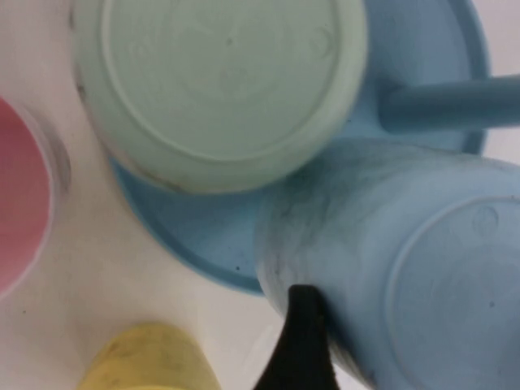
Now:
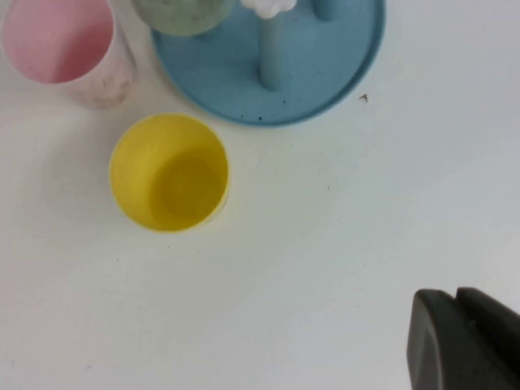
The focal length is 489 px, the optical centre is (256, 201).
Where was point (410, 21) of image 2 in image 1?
[499, 141]
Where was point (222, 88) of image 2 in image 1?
[213, 207]
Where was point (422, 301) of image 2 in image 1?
on the gripper
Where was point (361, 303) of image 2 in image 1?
out of view
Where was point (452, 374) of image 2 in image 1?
on the gripper
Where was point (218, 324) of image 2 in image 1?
out of view
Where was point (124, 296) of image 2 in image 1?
out of view
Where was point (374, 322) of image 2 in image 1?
out of view
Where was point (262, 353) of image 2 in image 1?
out of view
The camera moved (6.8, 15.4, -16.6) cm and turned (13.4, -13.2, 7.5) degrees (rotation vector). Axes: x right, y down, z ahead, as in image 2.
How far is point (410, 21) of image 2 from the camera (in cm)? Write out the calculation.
Match in image 1: (499, 141)
Lens distortion: small
Without the rotation = (499, 141) rotated by (-13.4, 13.2, -7.5) degrees = (653, 212)
Parallax in x = 653 - 410 = 243 px
Pixels from centre = 653 - 256 = 397 px
Depth = (focal length * move right - pixels from centre * move ahead) / parallax = (489 * 6.8 - 397 * (-16.6)) / 243 = (3325.2 - (-6590.2)) / 243 = 9915.4 / 243 = 40.8 cm
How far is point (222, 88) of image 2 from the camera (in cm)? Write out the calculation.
Match in image 1: (213, 207)
Lens distortion: small
Without the rotation = (213, 207) rotated by (-13.4, 13.2, -7.5) degrees = (336, 323)
Parallax in y = 323 - 88 = 235 px
Pixels from centre = 323 - 201 = 122 px
Depth = (focal length * move down - pixels from centre * move ahead) / parallax = (489 * 15.4 - 122 * (-16.6)) / 235 = (7530.6 - (-2025.2)) / 235 = 9555.8 / 235 = 40.7 cm
